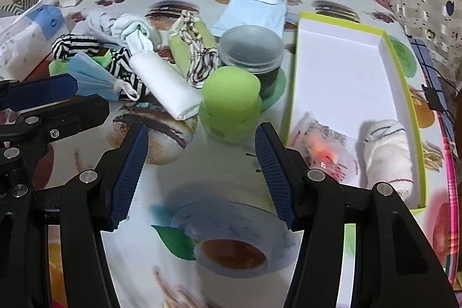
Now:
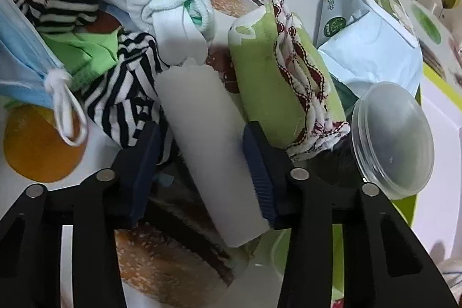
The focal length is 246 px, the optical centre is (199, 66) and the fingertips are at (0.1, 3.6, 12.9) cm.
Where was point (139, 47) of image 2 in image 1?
[121, 54]
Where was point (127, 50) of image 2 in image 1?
[116, 57]
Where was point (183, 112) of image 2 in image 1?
[144, 72]
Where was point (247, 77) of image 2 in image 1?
[177, 55]
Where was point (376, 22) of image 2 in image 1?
[239, 1]
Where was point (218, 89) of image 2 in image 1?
[159, 59]
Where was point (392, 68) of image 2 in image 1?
[257, 20]
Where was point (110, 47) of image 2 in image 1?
[108, 57]
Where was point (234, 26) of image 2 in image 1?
[168, 33]
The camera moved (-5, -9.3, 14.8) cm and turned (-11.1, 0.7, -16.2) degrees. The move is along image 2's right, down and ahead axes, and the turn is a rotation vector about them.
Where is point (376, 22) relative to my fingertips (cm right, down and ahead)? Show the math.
In image 1: (239, 1)
Lens distortion: too large to triangulate
Estimated depth ~ 14.1 cm
Right of the camera ~ 12.8 cm
Down from the camera ~ -3.2 cm
Offset = (right, down, depth) - fingertips = (12.8, -3.2, 14.1) - (0.1, 3.6, 12.9) = (12.7, -6.8, 1.2) cm
If I closed now, would that point be between the fingertips? no
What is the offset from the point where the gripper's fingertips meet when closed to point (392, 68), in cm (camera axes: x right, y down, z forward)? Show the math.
In image 1: (257, 20)
Lens distortion: too large to triangulate
Estimated depth ~ 13.9 cm
Right of the camera ~ 14.1 cm
Down from the camera ~ 0.1 cm
Offset = (right, down, depth) - fingertips = (14.1, 0.1, 13.9) - (0.1, 3.6, 12.9) = (14.0, -3.5, 1.0) cm
If I closed now, would that point be between the fingertips? no
